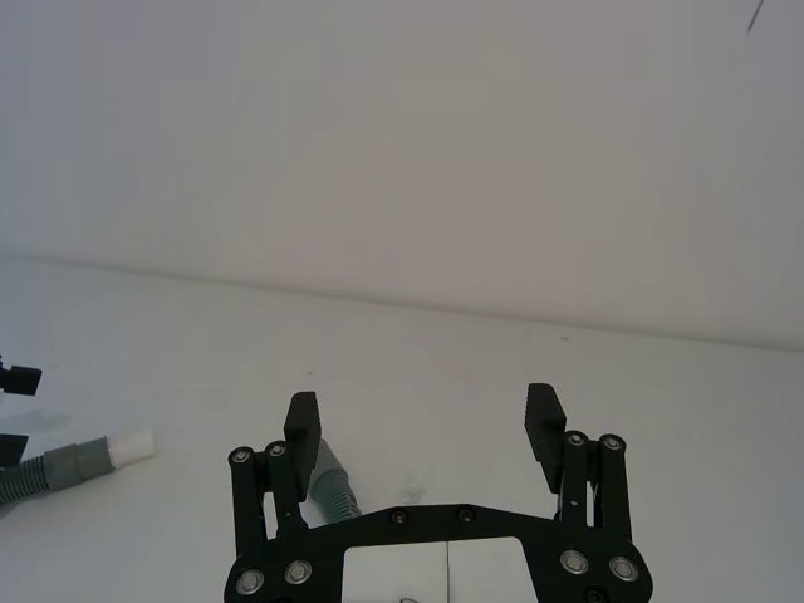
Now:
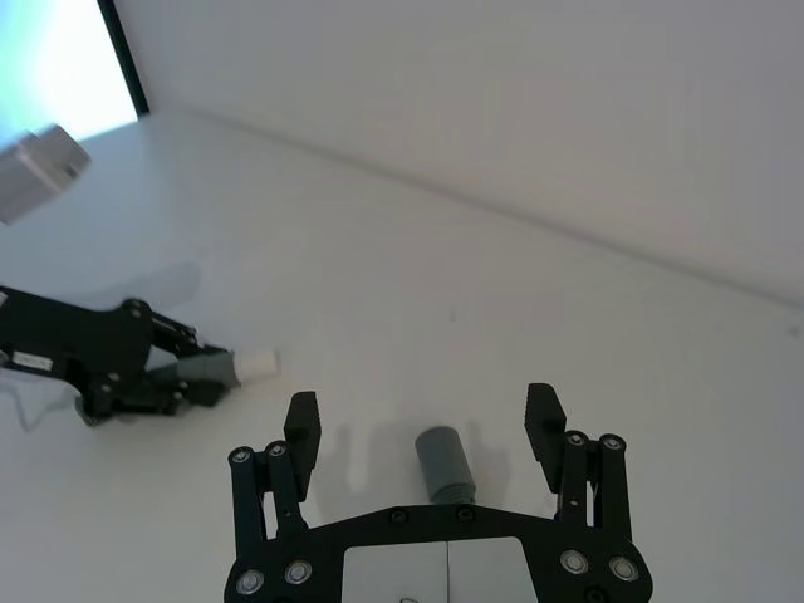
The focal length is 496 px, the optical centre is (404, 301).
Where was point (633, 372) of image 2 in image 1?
[470, 369]
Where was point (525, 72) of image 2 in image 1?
[343, 149]
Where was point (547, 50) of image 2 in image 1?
[356, 132]
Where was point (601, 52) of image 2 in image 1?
[396, 130]
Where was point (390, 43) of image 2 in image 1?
[226, 135]
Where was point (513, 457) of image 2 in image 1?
[382, 449]
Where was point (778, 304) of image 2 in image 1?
[565, 306]
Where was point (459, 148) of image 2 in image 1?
[298, 219]
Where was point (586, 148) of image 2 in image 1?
[400, 205]
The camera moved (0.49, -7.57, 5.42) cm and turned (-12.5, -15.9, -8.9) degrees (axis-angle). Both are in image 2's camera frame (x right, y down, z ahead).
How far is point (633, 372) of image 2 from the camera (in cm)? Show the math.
In image 1: (470, 369)
Lens distortion: small
Corrected for the turn = (470, 369) rotated by (12.5, 15.9, 8.9) degrees = (614, 282)
Shift in y = 282 - 372 = -90 px
Pixels from centre = 282 - 301 = -19 px
Depth = (focal length * move down - pixels from centre * move ahead) / shift = (496 * (-7.57) - (-19) * 5.42) / (-90) = (-3754.72 - (-102.98)) / (-90) = -3651.74 / (-90) = 40.6 cm
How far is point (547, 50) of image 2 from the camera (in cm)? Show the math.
In image 1: (356, 132)
Lens distortion: small
Corrected for the turn = (356, 132) rotated by (12.5, 15.9, 8.9) degrees = (537, -1)
Shift in y = -1 - 50 = -51 px
Pixels from centre = -1 - 301 = -302 px
Depth = (focal length * move down - pixels from centre * move ahead) / shift = (496 * (-7.57) - (-302) * 5.42) / (-51) = (-3754.72 - (-1636.84)) / (-51) = -2117.88 / (-51) = 41.5 cm
